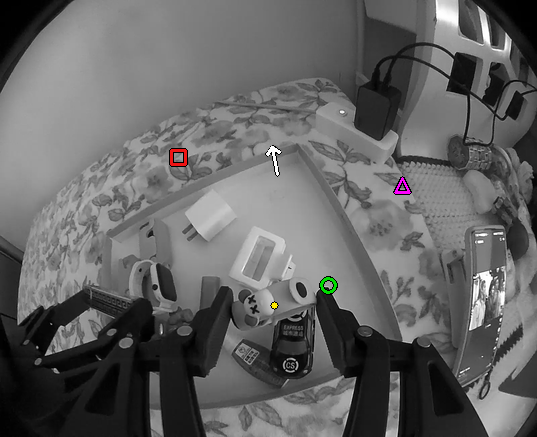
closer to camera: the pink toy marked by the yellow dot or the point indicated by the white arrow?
pink toy marked by the yellow dot
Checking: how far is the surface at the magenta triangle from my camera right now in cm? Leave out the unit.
21.2
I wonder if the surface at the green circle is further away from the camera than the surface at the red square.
No
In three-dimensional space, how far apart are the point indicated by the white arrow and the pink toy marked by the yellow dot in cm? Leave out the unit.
22.5
